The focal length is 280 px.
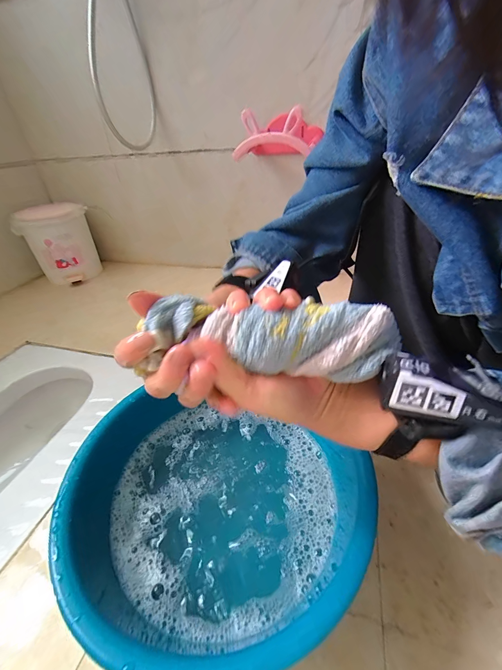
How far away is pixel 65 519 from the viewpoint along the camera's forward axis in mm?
286

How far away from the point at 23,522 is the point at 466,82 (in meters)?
0.680

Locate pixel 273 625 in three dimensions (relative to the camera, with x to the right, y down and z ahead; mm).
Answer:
(22, 274, 265)

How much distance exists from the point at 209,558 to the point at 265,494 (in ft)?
0.302

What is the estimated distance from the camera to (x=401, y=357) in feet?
0.564

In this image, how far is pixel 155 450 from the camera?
1.378ft

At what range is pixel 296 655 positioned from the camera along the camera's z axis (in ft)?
0.655

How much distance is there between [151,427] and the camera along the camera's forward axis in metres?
0.432

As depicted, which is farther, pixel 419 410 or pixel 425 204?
pixel 425 204

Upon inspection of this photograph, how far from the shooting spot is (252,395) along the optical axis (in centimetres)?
18.8

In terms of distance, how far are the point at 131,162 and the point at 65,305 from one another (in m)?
0.547

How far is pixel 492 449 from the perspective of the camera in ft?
0.574

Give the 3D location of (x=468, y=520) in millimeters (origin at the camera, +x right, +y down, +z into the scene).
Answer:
(138, 118, 178)

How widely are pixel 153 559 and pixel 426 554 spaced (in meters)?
0.332

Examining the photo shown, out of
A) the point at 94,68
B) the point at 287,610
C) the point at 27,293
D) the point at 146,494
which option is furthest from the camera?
the point at 27,293

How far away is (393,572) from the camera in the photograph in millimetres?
338

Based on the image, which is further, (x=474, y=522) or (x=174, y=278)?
(x=174, y=278)

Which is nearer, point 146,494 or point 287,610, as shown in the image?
point 287,610

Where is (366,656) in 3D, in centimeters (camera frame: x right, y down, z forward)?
(11.7, 32.3, 28.3)

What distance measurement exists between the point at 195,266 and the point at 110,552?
101.9cm

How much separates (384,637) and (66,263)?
4.190 feet

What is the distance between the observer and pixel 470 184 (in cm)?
17.3

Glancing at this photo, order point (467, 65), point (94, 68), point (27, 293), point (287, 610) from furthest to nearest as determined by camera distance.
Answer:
point (27, 293), point (94, 68), point (287, 610), point (467, 65)
